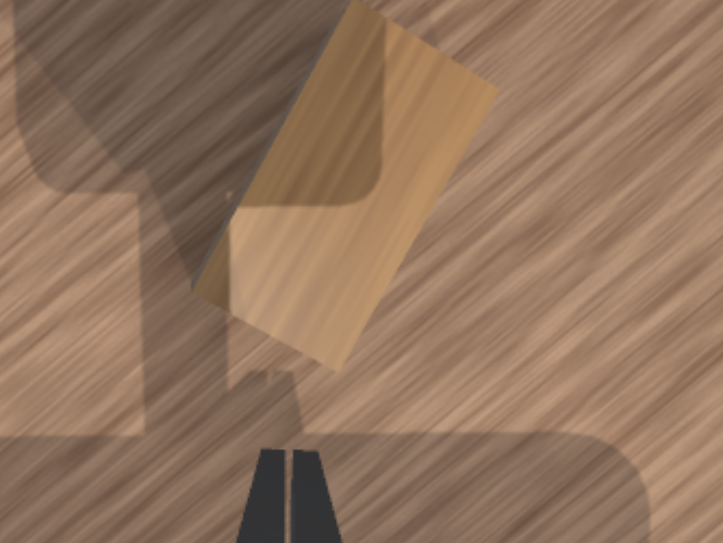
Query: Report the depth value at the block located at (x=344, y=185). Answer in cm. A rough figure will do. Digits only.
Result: 13
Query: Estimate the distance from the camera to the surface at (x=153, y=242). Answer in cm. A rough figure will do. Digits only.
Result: 14
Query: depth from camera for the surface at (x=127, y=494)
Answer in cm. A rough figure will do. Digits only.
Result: 14
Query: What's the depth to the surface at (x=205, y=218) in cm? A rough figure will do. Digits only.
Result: 14
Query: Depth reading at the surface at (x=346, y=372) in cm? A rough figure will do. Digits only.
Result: 15
